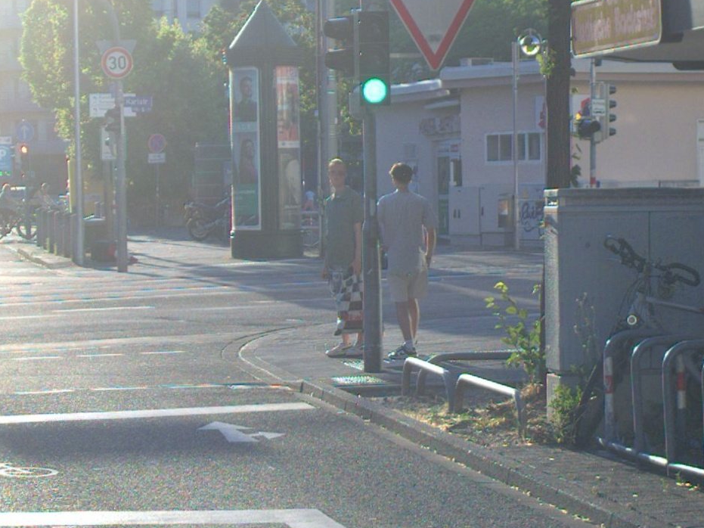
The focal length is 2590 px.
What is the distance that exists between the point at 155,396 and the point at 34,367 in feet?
11.9

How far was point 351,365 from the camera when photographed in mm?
23260

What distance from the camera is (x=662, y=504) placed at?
12.6 meters

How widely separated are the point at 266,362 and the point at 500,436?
8229 mm

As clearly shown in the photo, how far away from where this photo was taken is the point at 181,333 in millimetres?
28122

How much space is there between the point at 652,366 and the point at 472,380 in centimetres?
680

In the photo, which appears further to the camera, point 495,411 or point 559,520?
point 495,411

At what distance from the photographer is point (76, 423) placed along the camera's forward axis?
17.7m

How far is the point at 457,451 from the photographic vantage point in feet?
52.3

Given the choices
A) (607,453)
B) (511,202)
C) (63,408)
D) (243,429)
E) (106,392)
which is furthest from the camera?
(511,202)

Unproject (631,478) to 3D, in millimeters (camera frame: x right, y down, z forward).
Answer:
(1466, 1118, 13670)

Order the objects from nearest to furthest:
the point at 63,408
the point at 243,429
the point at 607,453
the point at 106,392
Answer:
the point at 607,453, the point at 243,429, the point at 63,408, the point at 106,392

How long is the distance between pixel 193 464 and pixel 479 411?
3.20 m

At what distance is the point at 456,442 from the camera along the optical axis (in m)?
16.0

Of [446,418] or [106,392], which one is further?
[106,392]

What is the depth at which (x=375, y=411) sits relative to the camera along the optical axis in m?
18.8

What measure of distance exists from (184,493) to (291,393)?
7434 millimetres

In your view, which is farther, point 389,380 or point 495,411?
point 389,380

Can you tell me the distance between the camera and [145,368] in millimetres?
23331

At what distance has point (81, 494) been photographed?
13.5 m

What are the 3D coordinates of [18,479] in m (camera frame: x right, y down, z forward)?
(-1.81, 1.17, 14.07)

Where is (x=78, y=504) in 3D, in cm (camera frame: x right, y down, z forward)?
(-139, 121, 1313)

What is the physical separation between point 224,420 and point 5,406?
1.98 metres
